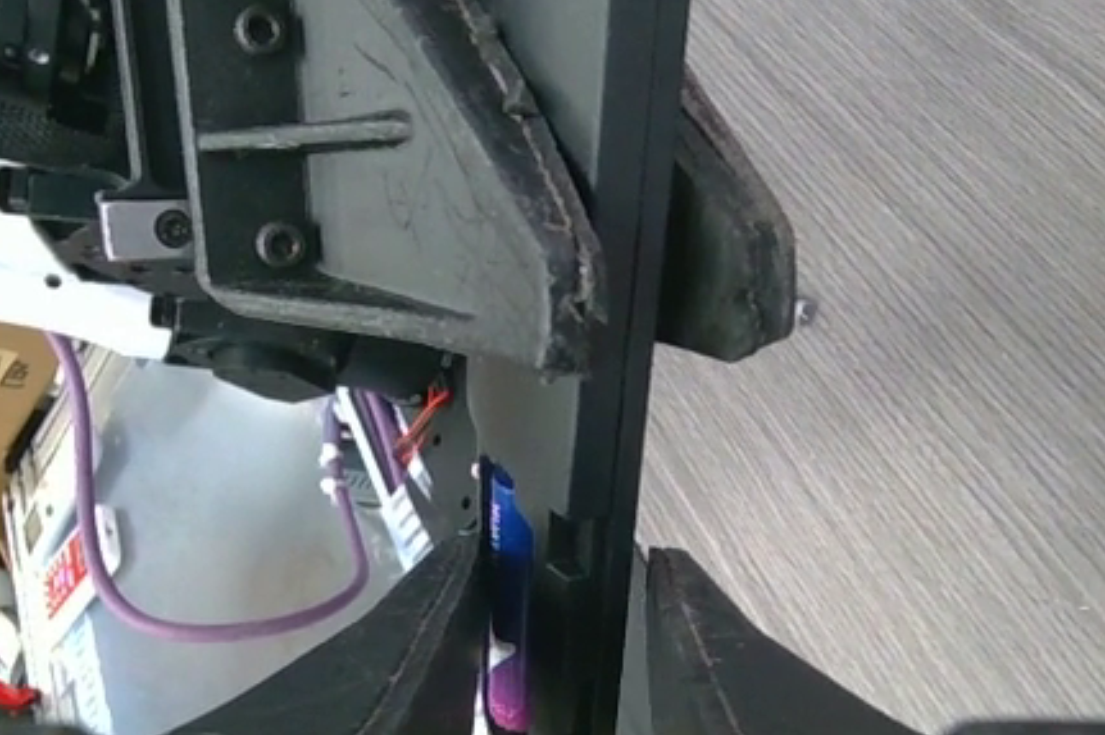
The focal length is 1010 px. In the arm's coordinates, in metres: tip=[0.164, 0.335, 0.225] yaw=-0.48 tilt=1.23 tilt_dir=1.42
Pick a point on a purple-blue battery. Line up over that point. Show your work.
Purple-blue battery: at (506, 526)
Spot straight below the gripper: (1046, 614)
Gap right in the picture ≈ 0.006 m (measured in the arm's xy plane; from this camera angle, the point appears left of the landing spot)
Gap up in the picture ≈ 0.003 m
Picture right, in the arm's axes = (cos(yaw), sin(yaw)) = (cos(-0.48), sin(-0.48)) = (0.887, -0.462)
Picture up, in the arm's axes = (-sin(yaw), cos(yaw)) = (0.462, 0.887)
Move = gap right * picture right + gap up * picture up = 0.006 * (0.887, -0.462) + 0.003 * (0.462, 0.887) = (0.007, 0.000) m
Target = tip + move = (0.164, 0.335) + (0.007, 0.000) = (0.171, 0.335) m
Distance to move = sqrt(0.007^2 + 0.000^2) = 0.007 m
Lined up to begin with (within 0.02 m)? 0.007 < 0.02, so yes
